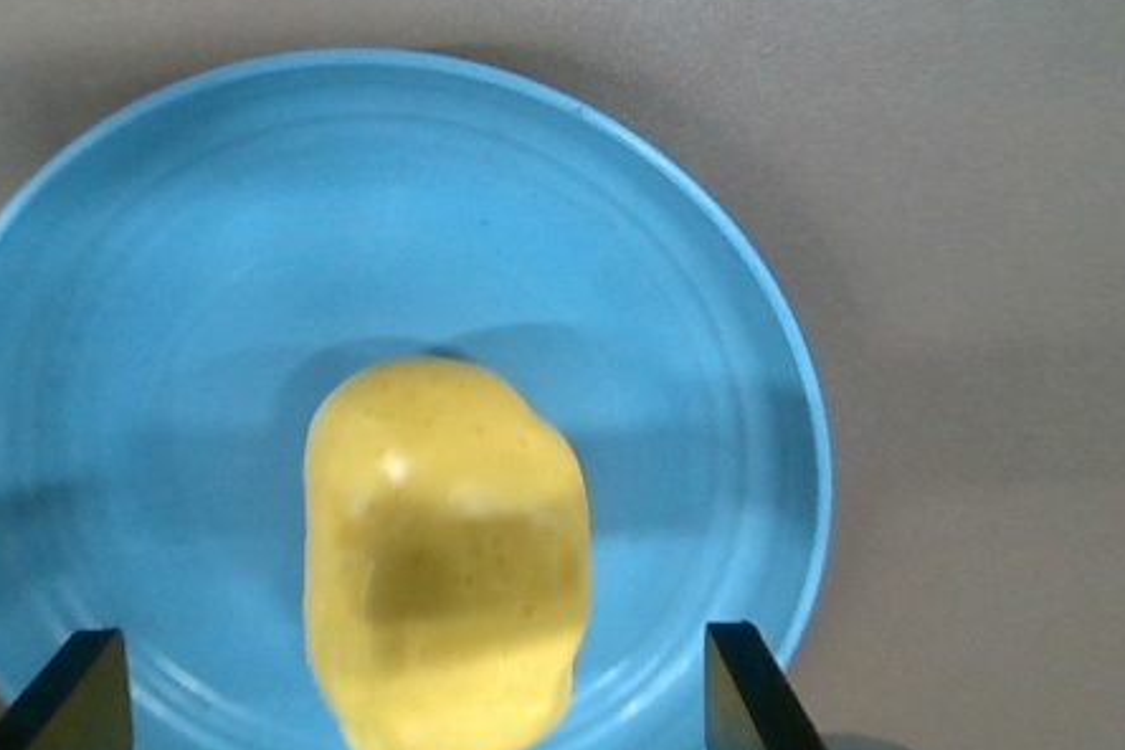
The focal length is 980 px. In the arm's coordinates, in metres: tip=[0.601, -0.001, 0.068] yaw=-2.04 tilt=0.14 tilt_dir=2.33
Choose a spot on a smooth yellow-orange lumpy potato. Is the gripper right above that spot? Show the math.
Smooth yellow-orange lumpy potato: pixel (444, 601)
Going straight down, the gripper lands at: (431, 566)
Error right in the image ~ 0.003 m
Error up in the image ~ -0.008 m
Image right, in the arm's axes = (cos(yaw), sin(yaw)) = (cos(-2.04), sin(-2.04)) = (-0.452, -0.892)
Image up, in the arm's axes = (-sin(yaw), cos(yaw)) = (0.892, -0.452)
Move = error right * image right + error up * image up = 0.003 * (-0.452, -0.892) + (-0.008) * (0.892, -0.452) = (-0.008, 0.001) m
New position = tip + move = (0.601, -0.001) + (-0.008, 0.001) = (0.593, 0.000) m
Length of the move = sqrt((-0.008)**2 + 0.001**2) = 0.008 m
Lined up (within 0.02 m)? 0.008 < 0.02, so yes
